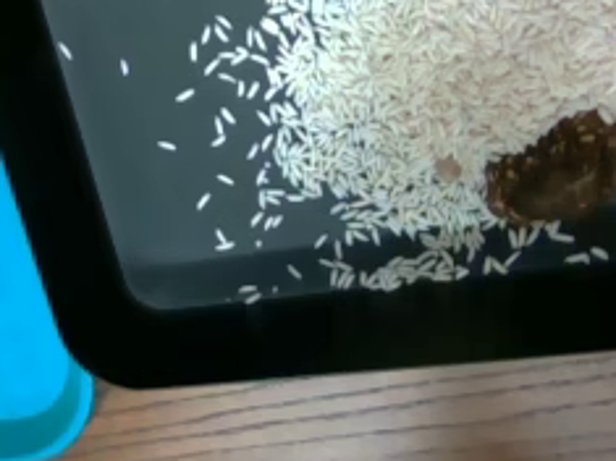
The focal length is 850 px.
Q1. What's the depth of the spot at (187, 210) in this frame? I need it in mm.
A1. 301 mm.

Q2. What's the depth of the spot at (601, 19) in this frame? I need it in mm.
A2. 261 mm.

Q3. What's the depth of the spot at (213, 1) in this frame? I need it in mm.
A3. 272 mm.

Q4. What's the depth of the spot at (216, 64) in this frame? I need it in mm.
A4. 279 mm.

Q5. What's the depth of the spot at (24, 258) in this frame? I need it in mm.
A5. 316 mm.

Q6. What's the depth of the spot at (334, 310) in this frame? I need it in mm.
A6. 305 mm.

